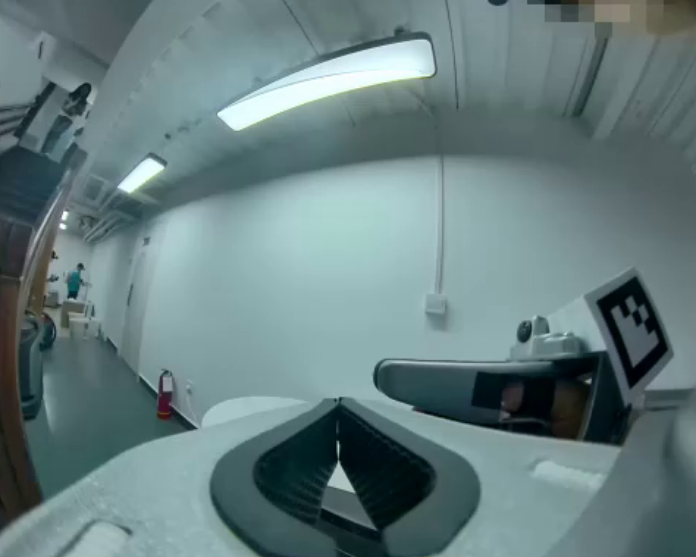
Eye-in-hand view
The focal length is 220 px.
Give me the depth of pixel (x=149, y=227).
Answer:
2761mm.
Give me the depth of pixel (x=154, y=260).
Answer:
2357mm.
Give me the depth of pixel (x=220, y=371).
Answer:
1456mm.
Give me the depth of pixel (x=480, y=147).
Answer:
1110mm.
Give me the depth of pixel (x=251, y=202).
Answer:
1743mm.
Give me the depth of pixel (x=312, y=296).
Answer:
1287mm.
